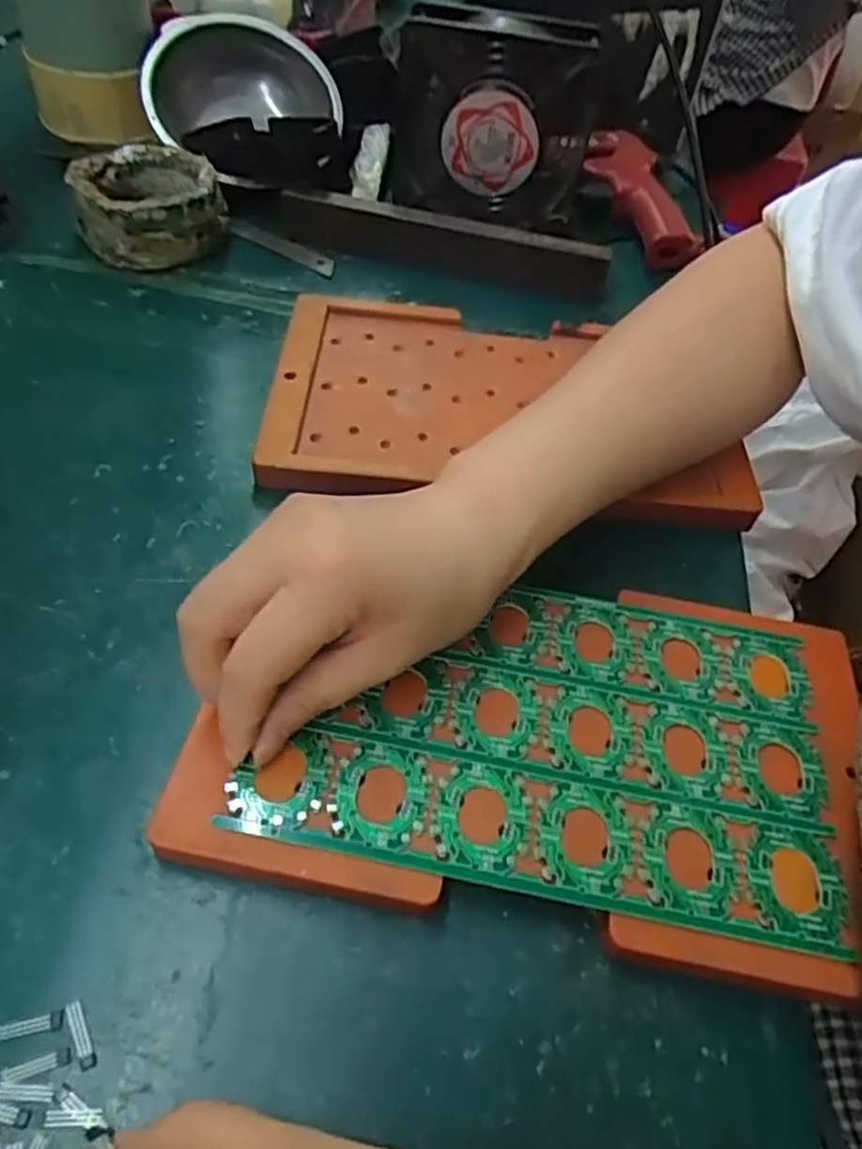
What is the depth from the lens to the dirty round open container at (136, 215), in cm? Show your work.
Opposite edges: (72, 207), (227, 208)
Real size across the view ≈ 9.5 cm
Size in the image = sqrt((227 - 72)^2 + (208 - 207)^2) = 155 px
Focal length ≈ 750 px
Distance = focal length * real size / size in the image = 750 * 9.5 / 155 = 46.0 cm
